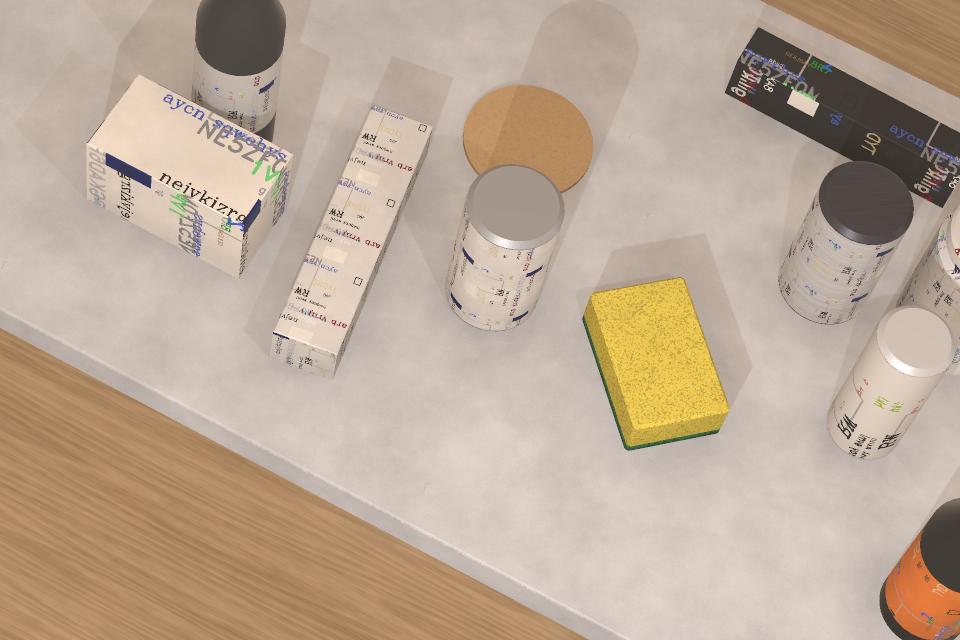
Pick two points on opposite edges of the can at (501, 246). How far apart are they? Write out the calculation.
Actual size ≈ 6.4 cm
Opposite edges: (457, 235), (550, 259)
Apparent size = sqrt((550 - 457)^2 + (259 - 235)^2) = 96 px
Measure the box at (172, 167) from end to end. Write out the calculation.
Actual size ≈ 13.9 cm
Opposite edges: (98, 128), (276, 221)
Apparent size = sqrt((276 - 98)^2 + (221 - 128)^2) = 201 px
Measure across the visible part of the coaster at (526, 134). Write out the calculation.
Actual size ≈ 9.4 cm
Opposite edges: (466, 122), (592, 149)
Apparent size = sqrt((592 - 466)^2 + (149 - 122)^2) = 129 px
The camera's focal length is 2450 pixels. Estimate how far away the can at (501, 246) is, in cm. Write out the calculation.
Depth = focal length * actual size / apparent size = 2450 * 6.4 / 96 = 163.3 cm
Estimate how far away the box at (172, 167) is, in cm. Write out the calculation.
Depth = focal length * actual size / apparent size = 2450 * 13.9 / 201 = 169.4 cm
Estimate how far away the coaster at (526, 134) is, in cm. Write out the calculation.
Depth = focal length * actual size / apparent size = 2450 * 9.4 / 129 = 178.5 cm
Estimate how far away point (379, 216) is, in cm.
169.8
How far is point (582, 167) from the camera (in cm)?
178.2
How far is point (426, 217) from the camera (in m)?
1.749
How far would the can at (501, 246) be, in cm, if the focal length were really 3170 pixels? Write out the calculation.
Depth = focal length * actual size / apparent size = 3170 * 6.4 / 96 = 211.3 cm
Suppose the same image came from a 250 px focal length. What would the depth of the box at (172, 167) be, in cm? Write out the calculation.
Depth = focal length * actual size / apparent size = 250 * 13.9 / 201 = 17.3 cm
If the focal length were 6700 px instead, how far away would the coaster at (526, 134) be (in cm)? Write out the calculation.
Depth = focal length * actual size / apparent size = 6700 * 9.4 / 129 = 488.2 cm
